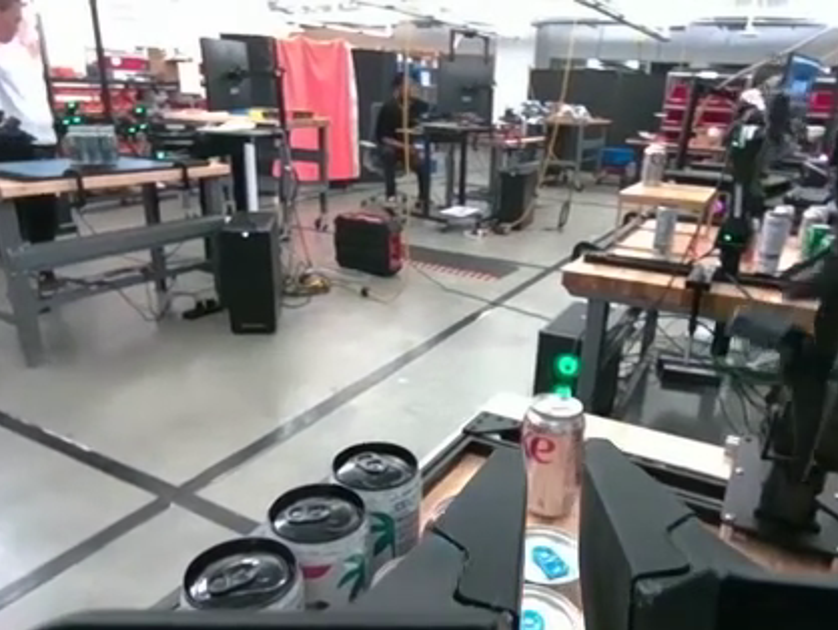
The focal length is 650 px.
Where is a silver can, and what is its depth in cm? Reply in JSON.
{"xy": [245, 574], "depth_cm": 31.2}
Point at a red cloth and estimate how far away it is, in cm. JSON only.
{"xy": [315, 61], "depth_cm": 493.9}
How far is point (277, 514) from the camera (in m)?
0.356
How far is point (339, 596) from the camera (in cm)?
35.0
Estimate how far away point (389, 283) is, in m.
4.700
